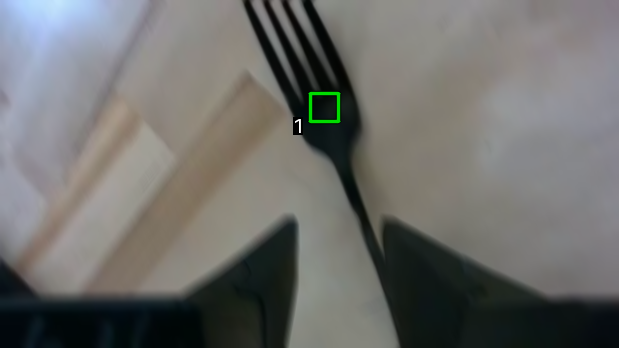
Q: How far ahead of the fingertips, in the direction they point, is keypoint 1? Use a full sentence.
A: Moving straight along its axis, the tool tip reaches the level of keypoint 1 after 26 millimetres.
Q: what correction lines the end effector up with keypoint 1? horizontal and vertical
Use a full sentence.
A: For the TCP to aim directly at keypoint 1, the required in-plane correction is 6 millimetres left and 39 millimetres up.
